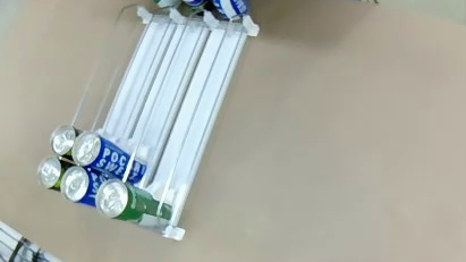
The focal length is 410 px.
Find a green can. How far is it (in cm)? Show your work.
Position in the image: (123, 201)
Edge pixels: (127, 220), (140, 188)
Size in the image = √((140 - 127)² + (220 - 188)²) = 35 px
True size ≈ 4.8 cm
Distance from the camera = focal length × true size / size in the image = 410 × 4.8 / 35 = 56.2 cm
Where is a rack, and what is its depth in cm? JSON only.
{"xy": [161, 116], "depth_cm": 69.9}
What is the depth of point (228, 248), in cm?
61.1
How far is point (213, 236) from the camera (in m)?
0.623
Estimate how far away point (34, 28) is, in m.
0.915
